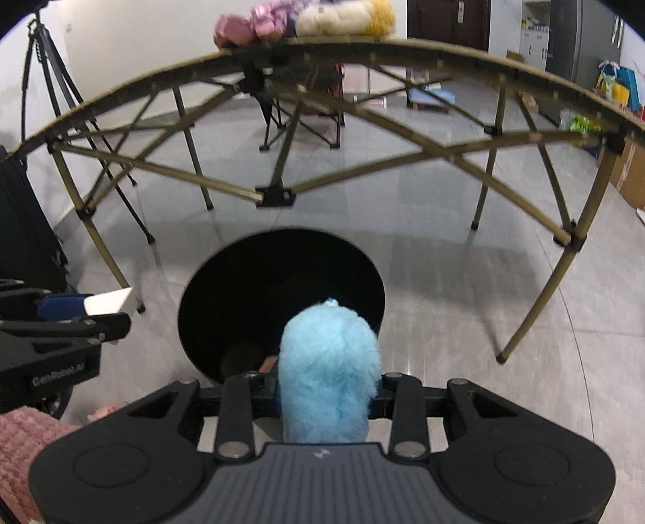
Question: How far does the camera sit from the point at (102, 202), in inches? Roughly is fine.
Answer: 43 in

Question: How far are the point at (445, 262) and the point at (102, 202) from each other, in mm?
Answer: 1451 mm

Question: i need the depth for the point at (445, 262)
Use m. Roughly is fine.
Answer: 0.70 m

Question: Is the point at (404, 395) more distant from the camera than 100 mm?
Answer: no

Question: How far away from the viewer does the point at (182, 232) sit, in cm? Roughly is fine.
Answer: 85 cm

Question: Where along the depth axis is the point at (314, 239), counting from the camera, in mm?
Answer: 371 mm

